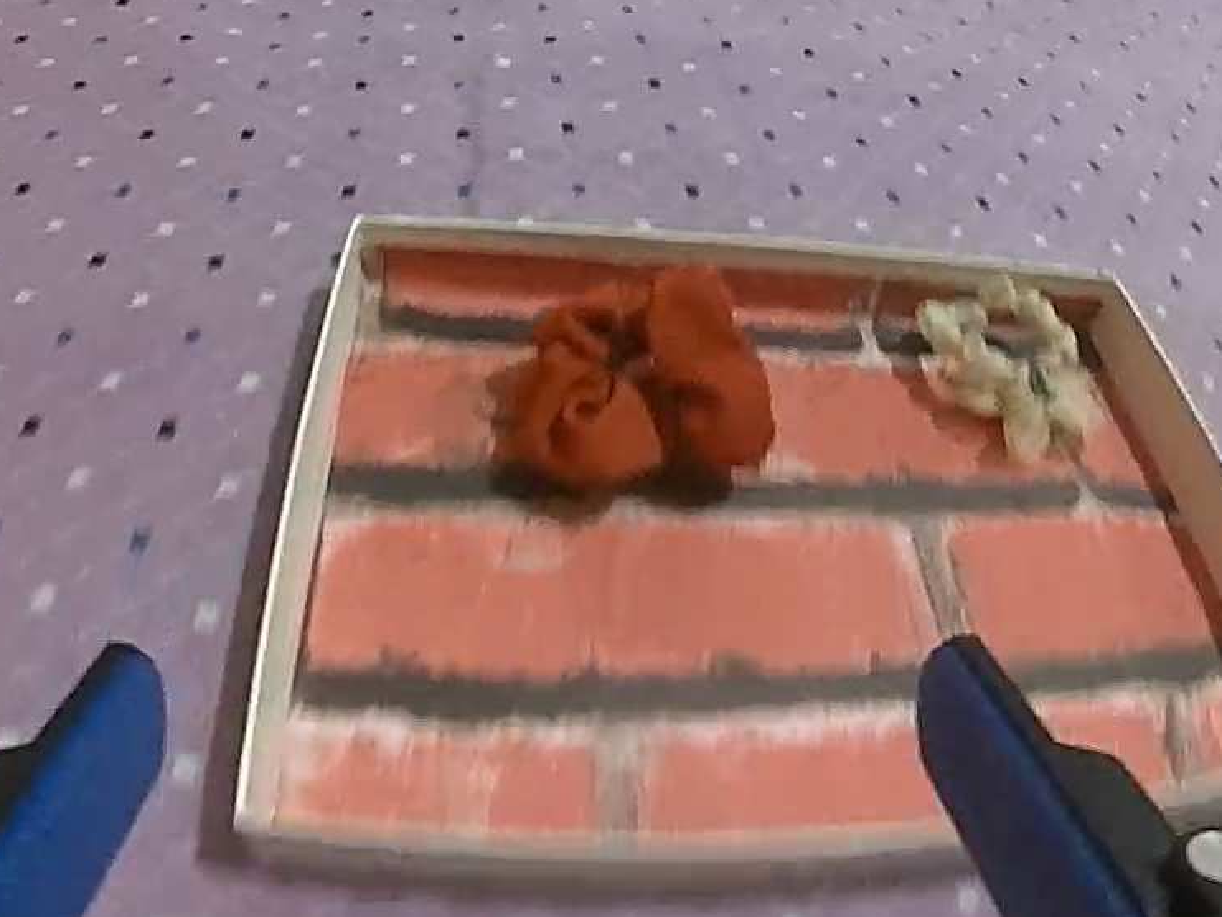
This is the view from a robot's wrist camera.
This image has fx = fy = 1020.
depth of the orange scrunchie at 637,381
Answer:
Around 0.327 meters.
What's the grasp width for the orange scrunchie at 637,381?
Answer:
Around 0.088 meters.
